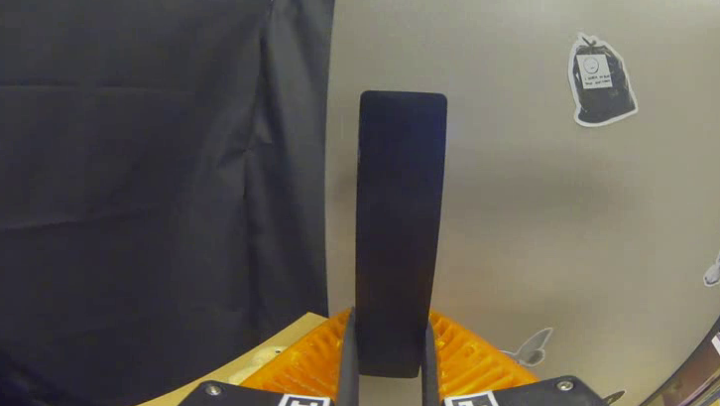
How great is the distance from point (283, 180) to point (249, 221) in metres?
0.243

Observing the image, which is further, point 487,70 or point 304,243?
point 304,243

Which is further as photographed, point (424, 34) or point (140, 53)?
point (140, 53)

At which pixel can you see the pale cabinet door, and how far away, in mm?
(545, 203), 135 mm

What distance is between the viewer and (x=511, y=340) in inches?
5.96

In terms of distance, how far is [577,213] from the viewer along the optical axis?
13.2cm

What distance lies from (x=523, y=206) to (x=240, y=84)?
128.7 centimetres

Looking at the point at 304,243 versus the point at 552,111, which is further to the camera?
the point at 304,243

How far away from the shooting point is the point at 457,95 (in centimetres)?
13.5

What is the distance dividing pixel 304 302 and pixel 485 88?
120.3cm

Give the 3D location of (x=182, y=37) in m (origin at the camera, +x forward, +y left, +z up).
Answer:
(0.928, 0.686, 0.676)

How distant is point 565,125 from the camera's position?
0.126 m

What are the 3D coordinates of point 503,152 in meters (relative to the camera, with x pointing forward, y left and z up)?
(0.136, -0.065, 0.026)

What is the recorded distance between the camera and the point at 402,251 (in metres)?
0.120

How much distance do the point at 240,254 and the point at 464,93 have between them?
1228 millimetres

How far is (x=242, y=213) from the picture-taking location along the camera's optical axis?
3.987ft

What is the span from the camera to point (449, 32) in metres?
0.129

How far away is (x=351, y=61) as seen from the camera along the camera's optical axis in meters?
0.140
